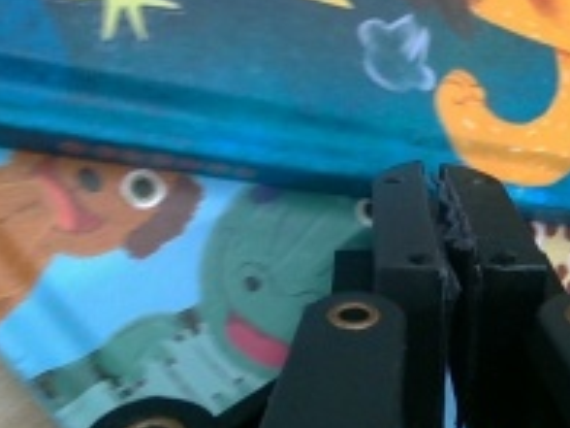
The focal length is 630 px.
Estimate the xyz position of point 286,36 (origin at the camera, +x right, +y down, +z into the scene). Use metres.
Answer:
(0.001, -0.029, 0.103)

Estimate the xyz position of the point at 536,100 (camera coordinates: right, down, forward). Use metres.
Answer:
(0.050, -0.023, 0.120)

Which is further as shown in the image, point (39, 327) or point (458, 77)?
point (458, 77)

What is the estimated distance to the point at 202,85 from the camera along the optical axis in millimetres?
95

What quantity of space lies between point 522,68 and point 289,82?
0.175 ft

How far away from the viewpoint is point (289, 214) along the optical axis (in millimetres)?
94

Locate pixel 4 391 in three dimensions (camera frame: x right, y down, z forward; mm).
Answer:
(-44, 28, 108)

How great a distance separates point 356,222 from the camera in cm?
9.7

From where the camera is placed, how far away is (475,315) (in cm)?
7.6

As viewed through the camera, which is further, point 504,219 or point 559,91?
point 559,91

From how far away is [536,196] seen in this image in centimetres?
10.8

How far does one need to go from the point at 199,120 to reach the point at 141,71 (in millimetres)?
10

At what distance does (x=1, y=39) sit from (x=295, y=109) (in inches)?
1.60

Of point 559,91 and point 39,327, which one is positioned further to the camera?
point 559,91

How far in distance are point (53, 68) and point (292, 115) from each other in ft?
0.110

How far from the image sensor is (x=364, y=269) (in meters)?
0.086

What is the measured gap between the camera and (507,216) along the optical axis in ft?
0.279

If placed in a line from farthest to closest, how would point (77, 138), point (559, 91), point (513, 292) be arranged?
1. point (559, 91)
2. point (77, 138)
3. point (513, 292)

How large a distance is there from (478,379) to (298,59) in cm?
5.6

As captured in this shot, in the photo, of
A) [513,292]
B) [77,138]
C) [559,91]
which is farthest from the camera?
[559,91]

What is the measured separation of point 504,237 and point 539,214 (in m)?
0.033

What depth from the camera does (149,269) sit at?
99mm

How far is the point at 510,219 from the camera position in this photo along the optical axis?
0.084m
